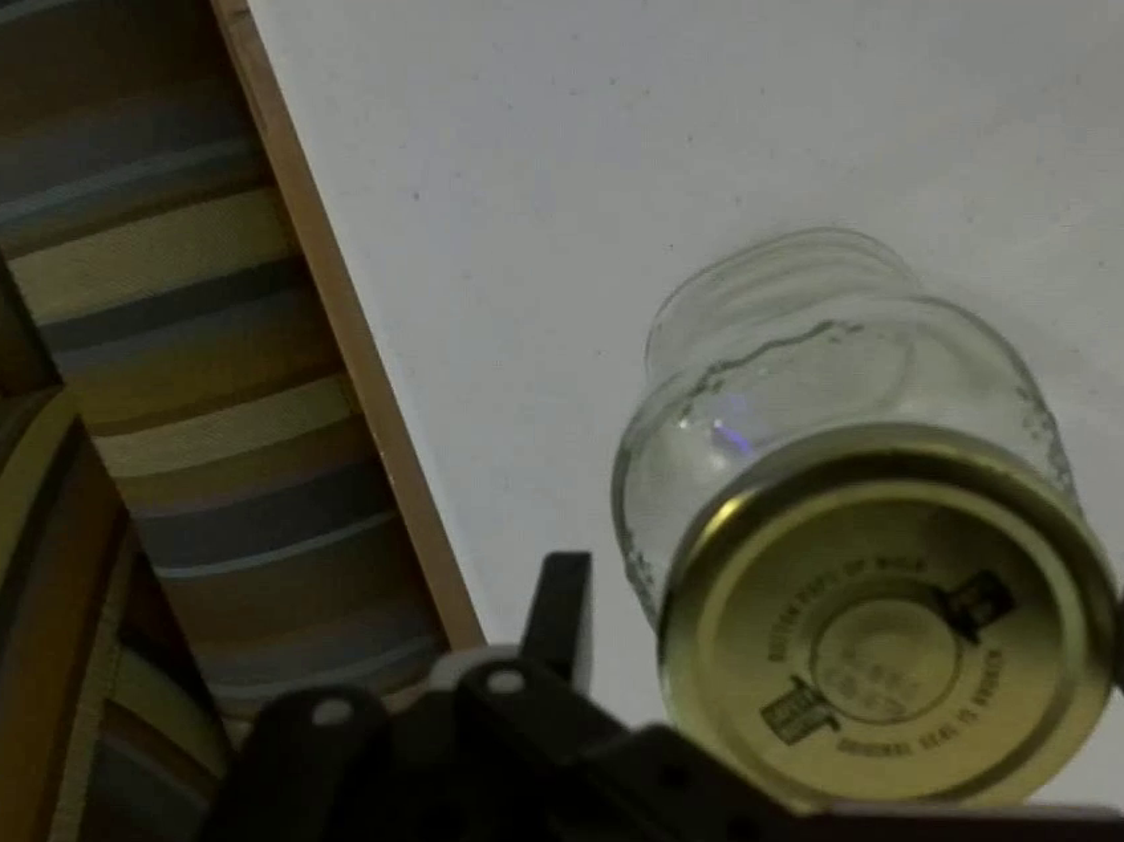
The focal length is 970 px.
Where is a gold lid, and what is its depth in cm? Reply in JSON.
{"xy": [887, 625], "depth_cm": 14.1}
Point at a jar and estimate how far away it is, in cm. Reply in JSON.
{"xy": [869, 574], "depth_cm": 13.9}
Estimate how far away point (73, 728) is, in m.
0.377
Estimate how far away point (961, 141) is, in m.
0.273
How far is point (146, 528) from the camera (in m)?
0.384
